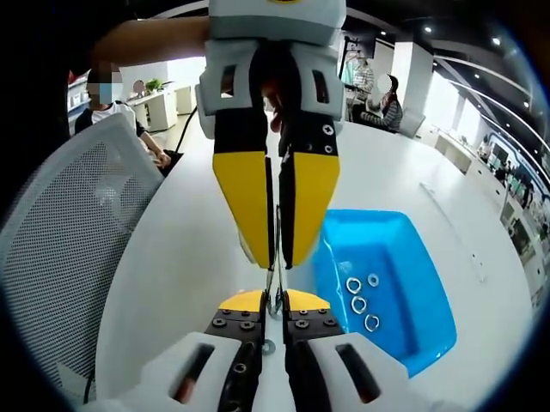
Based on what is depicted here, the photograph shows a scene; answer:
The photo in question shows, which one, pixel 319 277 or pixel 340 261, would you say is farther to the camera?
pixel 340 261

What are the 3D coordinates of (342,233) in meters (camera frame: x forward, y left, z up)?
(0.188, -0.072, -0.026)

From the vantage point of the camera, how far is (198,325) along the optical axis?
127 millimetres

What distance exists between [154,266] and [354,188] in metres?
0.323

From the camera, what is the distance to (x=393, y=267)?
0.179 m

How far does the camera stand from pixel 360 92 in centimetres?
160.2

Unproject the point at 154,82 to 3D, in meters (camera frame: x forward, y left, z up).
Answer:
(2.205, 2.315, 2.419)

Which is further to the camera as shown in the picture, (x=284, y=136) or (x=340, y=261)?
(x=340, y=261)

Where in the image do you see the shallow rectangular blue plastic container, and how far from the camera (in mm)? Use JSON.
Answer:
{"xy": [420, 282], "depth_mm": 135}

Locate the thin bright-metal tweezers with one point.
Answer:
[279, 273]

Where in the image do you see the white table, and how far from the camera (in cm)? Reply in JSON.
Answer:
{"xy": [173, 257], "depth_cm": 17.5}

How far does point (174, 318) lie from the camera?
0.127 m

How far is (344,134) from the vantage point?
52.7 centimetres

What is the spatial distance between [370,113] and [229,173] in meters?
2.256

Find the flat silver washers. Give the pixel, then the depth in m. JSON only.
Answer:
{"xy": [357, 304], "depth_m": 0.150}

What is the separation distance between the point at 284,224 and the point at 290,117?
48 millimetres

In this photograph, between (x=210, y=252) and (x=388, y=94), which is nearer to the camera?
(x=210, y=252)

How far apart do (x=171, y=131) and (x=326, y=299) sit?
10.844ft

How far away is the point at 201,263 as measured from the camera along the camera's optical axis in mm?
175

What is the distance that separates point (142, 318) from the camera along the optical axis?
0.385 ft

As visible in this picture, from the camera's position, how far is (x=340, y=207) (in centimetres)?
25.9
